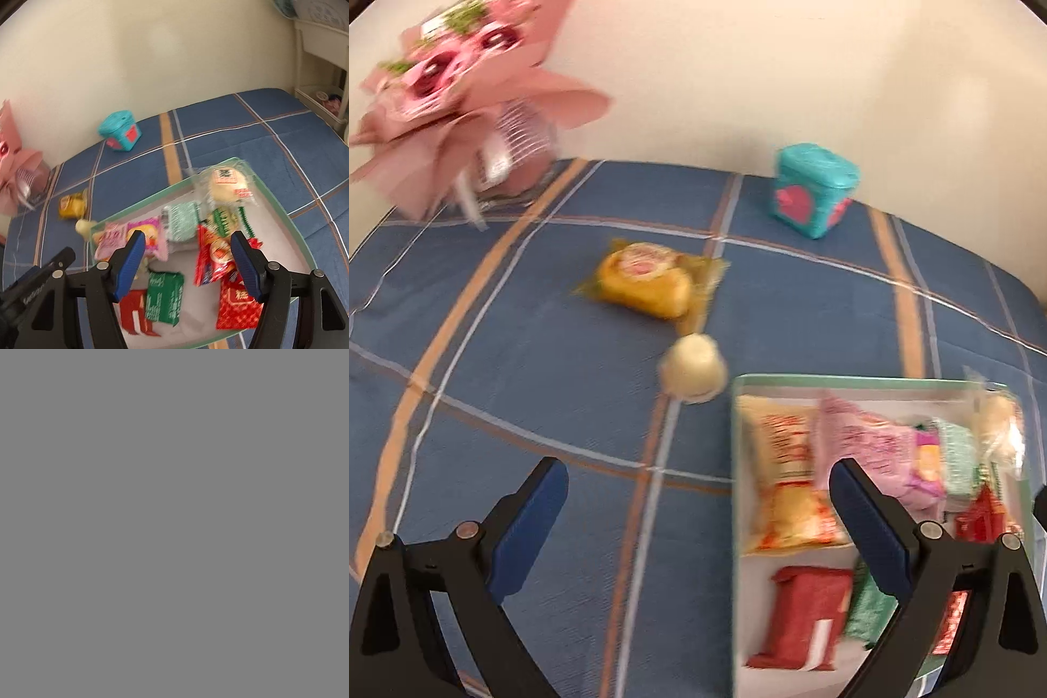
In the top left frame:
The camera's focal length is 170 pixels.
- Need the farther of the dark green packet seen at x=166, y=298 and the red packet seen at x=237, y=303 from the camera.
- The dark green packet
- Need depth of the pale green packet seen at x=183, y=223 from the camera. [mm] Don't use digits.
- Two hundred four millimetres
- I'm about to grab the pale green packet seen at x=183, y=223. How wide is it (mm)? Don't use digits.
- Forty-eight millimetres
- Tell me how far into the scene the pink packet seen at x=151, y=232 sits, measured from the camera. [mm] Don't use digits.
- One hundred ninety millimetres
